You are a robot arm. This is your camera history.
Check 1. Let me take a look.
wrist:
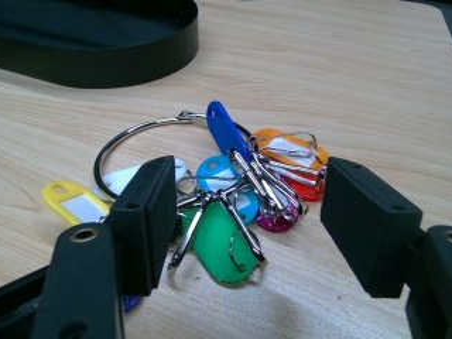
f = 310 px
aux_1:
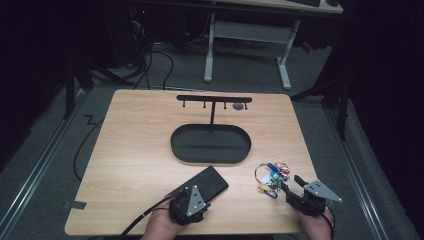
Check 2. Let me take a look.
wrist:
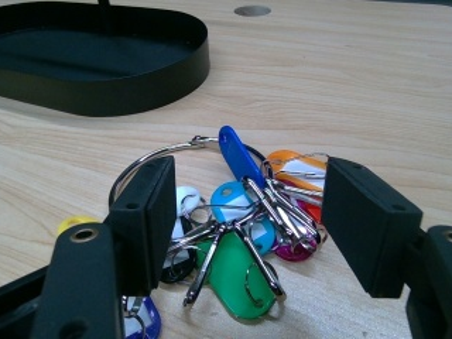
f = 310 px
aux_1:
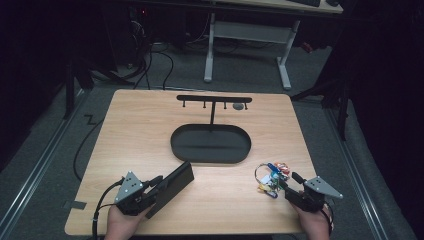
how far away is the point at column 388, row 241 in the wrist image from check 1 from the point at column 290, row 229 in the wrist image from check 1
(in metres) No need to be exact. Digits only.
0.08
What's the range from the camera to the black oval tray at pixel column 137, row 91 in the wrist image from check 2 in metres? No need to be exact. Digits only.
0.22
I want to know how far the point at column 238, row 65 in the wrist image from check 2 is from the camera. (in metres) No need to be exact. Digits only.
0.29
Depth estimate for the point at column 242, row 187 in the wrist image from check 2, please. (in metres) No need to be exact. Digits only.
0.16
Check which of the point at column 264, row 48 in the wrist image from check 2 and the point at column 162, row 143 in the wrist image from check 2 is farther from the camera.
point at column 264, row 48 in the wrist image from check 2
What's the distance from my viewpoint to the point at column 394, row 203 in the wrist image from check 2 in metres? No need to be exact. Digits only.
0.07
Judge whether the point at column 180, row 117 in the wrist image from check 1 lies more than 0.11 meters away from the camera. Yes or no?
yes
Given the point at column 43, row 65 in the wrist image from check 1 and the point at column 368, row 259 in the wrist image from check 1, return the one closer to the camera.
point at column 368, row 259 in the wrist image from check 1
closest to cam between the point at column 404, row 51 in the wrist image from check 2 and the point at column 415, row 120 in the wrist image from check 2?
point at column 415, row 120 in the wrist image from check 2
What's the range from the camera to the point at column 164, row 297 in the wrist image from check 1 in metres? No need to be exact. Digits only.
0.12
